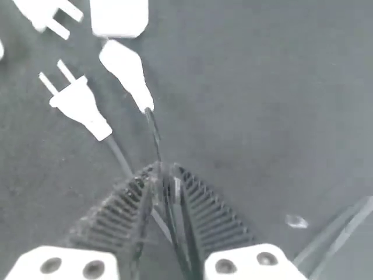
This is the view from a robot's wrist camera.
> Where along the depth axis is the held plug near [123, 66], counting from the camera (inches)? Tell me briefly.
From the lens, the held plug near [123, 66] is about 7.1 inches away.
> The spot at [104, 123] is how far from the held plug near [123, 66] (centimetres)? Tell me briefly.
As the crow flies, the held plug near [123, 66] to the spot at [104, 123] is 4.1 centimetres.
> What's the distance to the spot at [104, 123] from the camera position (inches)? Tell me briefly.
The camera is separated from the spot at [104, 123] by 7.2 inches.
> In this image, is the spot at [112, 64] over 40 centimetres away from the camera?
no
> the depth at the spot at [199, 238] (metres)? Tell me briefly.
In camera coordinates, the spot at [199, 238] has a depth of 0.087 metres.
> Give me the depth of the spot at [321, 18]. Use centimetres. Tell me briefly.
Seen from the camera, the spot at [321, 18] lies at a depth of 21.7 centimetres.
